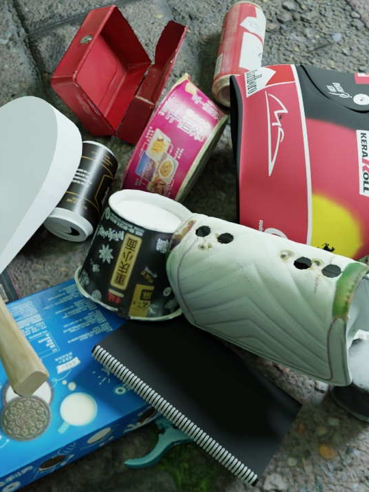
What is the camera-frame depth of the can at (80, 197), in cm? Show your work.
Edge pixels: (106, 146), (61, 239)
Actual span across the line of sight ≈ 14.1 cm
Span in pixels = sqrt((106 - 61)^2 + (239 - 146)^2) = 103 px
Focal length ≈ 630 px
Distance from the camera = focal length * actual span / span in pixels = 630 * 14.1 / 103 = 86.2 cm
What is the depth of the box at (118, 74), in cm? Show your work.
Edge pixels: (171, 21), (121, 140)
Actual span across the line of sight ≈ 18.9 cm
Span in pixels = sqrt((171 - 121)^2 + (140 - 21)^2) = 129 px
Distance from the camera = focal length * actual span / span in pixels = 630 * 18.9 / 129 = 92.3 cm
